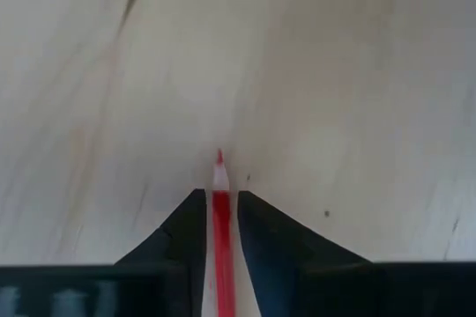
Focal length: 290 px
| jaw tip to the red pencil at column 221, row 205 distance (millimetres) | 3 |
